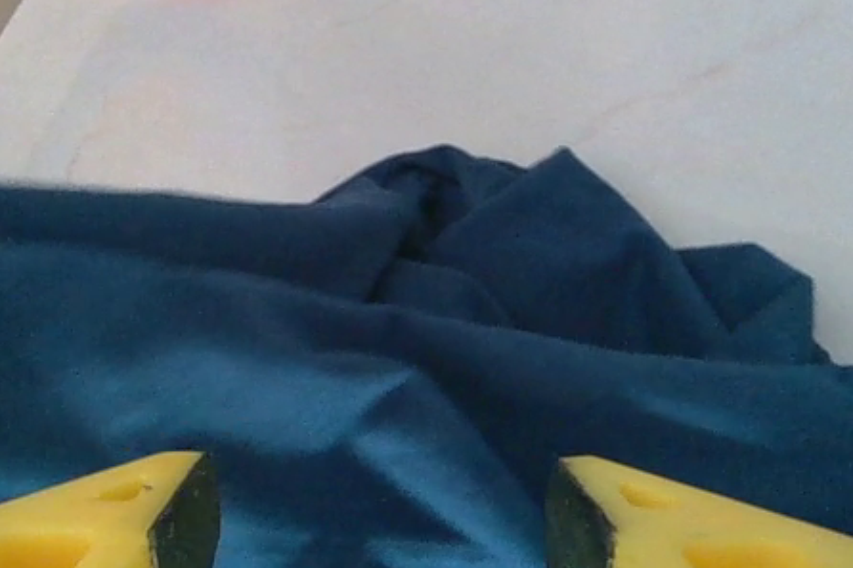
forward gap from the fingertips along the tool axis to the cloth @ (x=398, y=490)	2.2 in
